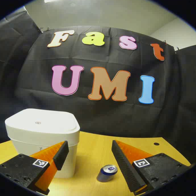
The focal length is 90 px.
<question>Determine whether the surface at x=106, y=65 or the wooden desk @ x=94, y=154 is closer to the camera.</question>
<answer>the wooden desk @ x=94, y=154</answer>
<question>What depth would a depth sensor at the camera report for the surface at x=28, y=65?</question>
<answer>66.5 centimeters</answer>
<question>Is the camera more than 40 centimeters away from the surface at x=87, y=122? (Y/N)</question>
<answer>Y</answer>
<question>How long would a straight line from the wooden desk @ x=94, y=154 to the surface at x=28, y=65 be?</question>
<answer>105.1 centimeters</answer>
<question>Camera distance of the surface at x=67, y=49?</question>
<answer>69.4 centimeters</answer>
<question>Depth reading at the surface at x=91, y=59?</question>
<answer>69.7 centimeters</answer>
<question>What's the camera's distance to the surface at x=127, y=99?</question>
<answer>70.6 centimeters</answer>
